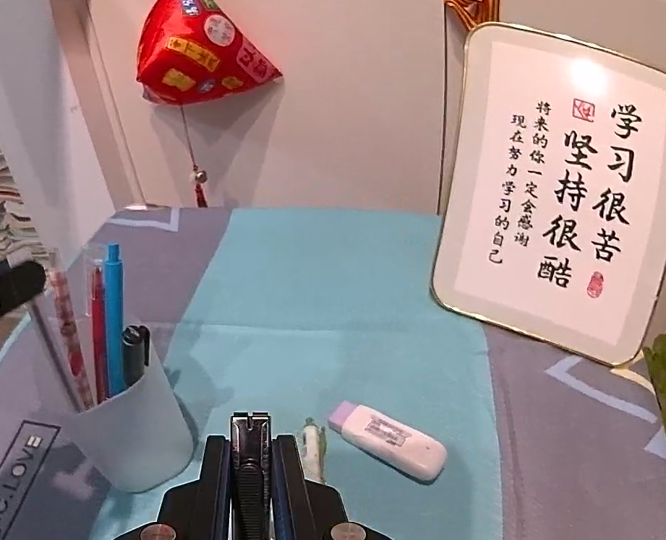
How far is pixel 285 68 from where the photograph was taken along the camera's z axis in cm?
59.1

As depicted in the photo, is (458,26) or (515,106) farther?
(458,26)

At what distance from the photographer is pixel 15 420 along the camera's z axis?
272 millimetres

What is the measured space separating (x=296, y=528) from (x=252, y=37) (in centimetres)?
62.7

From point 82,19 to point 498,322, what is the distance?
2.332ft

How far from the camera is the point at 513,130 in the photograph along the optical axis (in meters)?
0.318

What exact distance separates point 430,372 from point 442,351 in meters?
0.024

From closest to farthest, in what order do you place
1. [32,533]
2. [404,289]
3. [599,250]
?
[32,533], [599,250], [404,289]

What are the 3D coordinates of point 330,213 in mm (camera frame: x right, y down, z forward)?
(-2, -62, 490)

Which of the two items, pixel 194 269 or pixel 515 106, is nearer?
pixel 515 106

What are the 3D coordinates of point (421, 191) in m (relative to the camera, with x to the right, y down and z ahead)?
(0.141, -0.123, 0.683)

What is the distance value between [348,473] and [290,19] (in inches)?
21.85

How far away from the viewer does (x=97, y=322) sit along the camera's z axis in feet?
0.744

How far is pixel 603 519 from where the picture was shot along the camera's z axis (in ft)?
0.710

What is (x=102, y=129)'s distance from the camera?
652 mm

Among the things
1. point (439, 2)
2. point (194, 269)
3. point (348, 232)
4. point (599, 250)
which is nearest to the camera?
point (599, 250)

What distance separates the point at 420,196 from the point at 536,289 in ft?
1.246

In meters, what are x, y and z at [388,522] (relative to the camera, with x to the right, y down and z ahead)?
(0.038, 0.143, 0.228)

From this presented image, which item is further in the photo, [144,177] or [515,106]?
[144,177]

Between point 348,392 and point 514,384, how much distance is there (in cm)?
12.6

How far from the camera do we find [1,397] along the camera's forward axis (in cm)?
28.8

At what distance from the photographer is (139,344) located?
0.585 feet

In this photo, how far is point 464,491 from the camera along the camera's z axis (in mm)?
242
